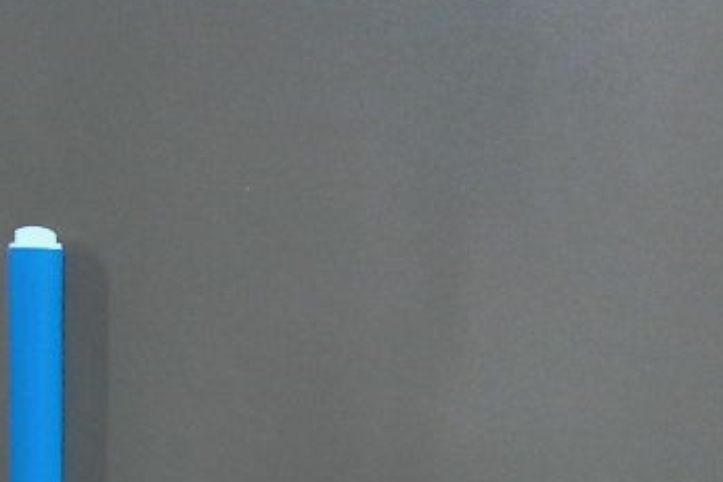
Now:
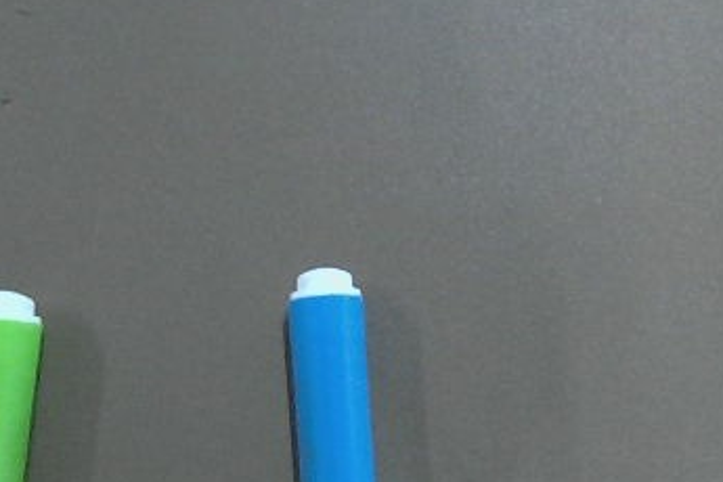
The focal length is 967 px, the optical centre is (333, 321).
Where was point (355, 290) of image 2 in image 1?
[57, 245]
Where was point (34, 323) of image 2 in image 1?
out of view
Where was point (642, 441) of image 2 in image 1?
[261, 370]
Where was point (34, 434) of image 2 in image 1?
out of view
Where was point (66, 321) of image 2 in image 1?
out of view
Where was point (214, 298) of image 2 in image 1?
out of view
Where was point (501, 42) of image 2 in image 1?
[187, 62]
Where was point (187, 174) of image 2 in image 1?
out of view
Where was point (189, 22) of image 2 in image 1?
out of view
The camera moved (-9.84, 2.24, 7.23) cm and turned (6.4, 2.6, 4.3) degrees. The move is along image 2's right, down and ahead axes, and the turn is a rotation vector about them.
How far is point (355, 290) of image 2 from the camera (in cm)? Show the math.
Match in image 1: (57, 245)
Lens distortion: small
Without the rotation = (57, 245) rotated by (-6.4, -2.6, -4.3) degrees = (8, 376)
Parallax in x = 8 − 355 = -347 px
Pixels from centre = 8 − 333 = -325 px
Depth = (focal length × move right − pixels from centre × move ahead) ÷ parallax = (967 × (-9.84) − (-325) × 7.23) ÷ (-347) = (-9515.28 − (-2349.75)) ÷ (-347) = -7165.53 ÷ (-347) = 20.6 cm
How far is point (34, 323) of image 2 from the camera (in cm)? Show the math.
Match in image 1: out of view, so can't triangulate
Depth by eye ≈ 20.9 cm
